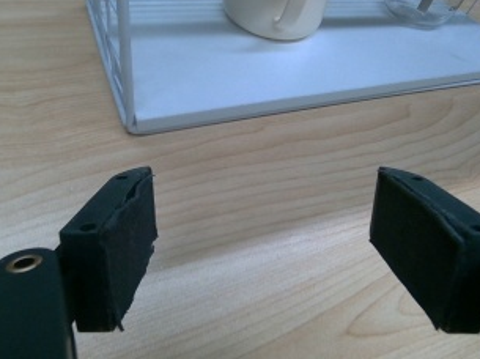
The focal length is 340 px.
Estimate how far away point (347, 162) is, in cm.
22.3
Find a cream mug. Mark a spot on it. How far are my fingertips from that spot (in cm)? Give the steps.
Where the fingertips would meet: pixel (259, 192), depth ≈ 11.4 cm
Cream mug: pixel (274, 8), depth ≈ 24.3 cm
Ahead = object depth - fingertip depth = 24.3 - 11.4 = 12.9 cm
Right of the fingertips ≈ 2.2 cm
Down from the fingertips ≈ -12.3 cm
Total distance = √(ahead² + right² + down²) = √(12.9² + 2.2² + (-12.3)²) = 18.0 cm
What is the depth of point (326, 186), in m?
0.207
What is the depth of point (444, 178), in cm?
23.1
